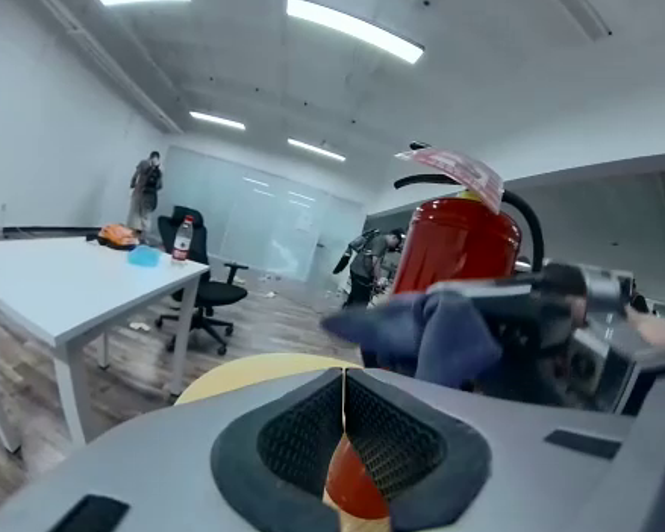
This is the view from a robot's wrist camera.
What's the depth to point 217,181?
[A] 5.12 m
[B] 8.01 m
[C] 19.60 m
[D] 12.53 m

A

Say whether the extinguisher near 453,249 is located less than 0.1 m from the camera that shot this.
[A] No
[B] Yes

A

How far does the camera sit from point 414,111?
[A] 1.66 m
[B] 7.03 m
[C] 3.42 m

C

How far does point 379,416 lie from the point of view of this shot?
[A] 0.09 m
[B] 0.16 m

A

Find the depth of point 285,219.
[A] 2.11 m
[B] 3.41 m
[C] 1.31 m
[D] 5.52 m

D

